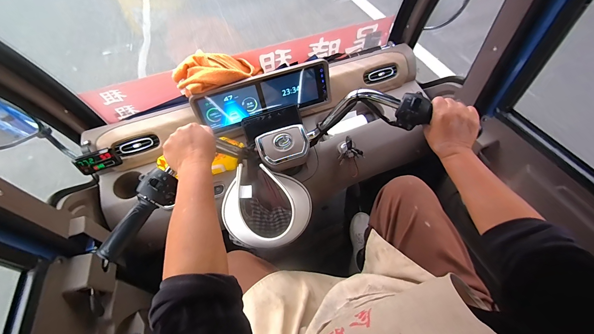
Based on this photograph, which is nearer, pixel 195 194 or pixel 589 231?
pixel 195 194

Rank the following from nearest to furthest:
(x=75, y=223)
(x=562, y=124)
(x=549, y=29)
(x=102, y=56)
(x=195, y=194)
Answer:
(x=195, y=194) → (x=549, y=29) → (x=75, y=223) → (x=102, y=56) → (x=562, y=124)

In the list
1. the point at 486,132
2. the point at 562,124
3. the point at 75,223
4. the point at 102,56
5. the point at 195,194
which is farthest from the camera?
the point at 562,124

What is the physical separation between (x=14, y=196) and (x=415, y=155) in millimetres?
975

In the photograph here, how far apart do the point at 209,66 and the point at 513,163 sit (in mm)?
765

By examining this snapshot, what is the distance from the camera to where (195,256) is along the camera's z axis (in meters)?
0.33

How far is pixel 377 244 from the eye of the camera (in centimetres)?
65.8

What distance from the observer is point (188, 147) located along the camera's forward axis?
0.47 m

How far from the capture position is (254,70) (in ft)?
2.37

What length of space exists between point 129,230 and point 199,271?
216 millimetres

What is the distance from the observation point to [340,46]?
81.7 cm

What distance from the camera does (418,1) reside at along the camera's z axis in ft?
2.41

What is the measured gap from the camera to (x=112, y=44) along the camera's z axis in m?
0.79

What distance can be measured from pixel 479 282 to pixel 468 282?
0.02 m

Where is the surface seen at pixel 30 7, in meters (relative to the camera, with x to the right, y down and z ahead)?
(-0.641, -0.384, 0.638)

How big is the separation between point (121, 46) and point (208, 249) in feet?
2.61

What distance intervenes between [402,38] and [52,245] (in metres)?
1.03

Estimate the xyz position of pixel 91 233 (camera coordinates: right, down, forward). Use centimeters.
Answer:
(-44.6, 14.5, 57.4)

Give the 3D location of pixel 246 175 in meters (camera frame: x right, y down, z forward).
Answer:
(-0.131, 0.022, 0.687)

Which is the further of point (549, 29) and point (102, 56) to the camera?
point (102, 56)

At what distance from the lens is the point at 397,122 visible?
56.5 cm

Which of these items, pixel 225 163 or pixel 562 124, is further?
pixel 562 124

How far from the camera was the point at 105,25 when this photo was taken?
77.7 centimetres
